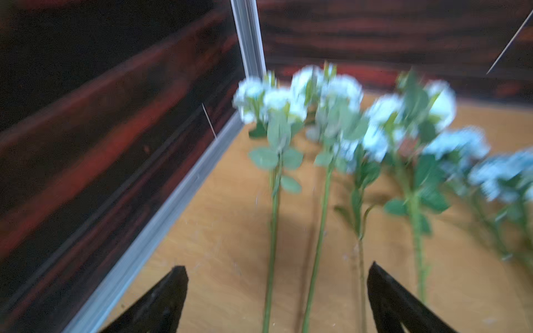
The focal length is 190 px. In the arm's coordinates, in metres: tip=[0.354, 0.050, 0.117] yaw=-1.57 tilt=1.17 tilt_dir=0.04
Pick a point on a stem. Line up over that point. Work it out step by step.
Stem: pixel (330, 167)
Going straight down, the gripper lands at: (286, 304)
Error right in the picture ≈ 0.069 m
Error up in the picture ≈ 0.146 m
Picture right, in the arm's axes = (cos(yaw), sin(yaw)) = (cos(-1.57), sin(-1.57)) = (0.001, -1.000)
Picture up, in the arm's axes = (-sin(yaw), cos(yaw)) = (1.000, 0.001)
Move = error right × picture right + error up × picture up = 0.069 × (0.001, -1.000) + 0.146 × (1.000, 0.001) = (0.146, -0.069) m
New position = tip + move = (0.354, 0.050) + (0.146, -0.069) = (0.500, -0.019) m
Distance to move = √(0.146² + (-0.069)²) = 0.161 m
Lined up to begin with (within 0.02 m)? 0.161 ≥ 0.02, so no
